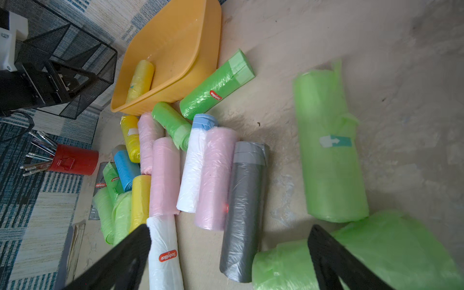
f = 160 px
Quick check: is the grey roll at <240, 240> left or right of the hand in the frame?
right
Relative to the gripper, is the white roll at <165, 274> on the left side? (yes/no)
yes
with the green roll at <234, 74> as reference, is the white roll at <165, 274> up or down in the image
down
To get the green roll at <234, 74> to the grey roll at <240, 240>, which way does it have to go in the frame: down or up?
down
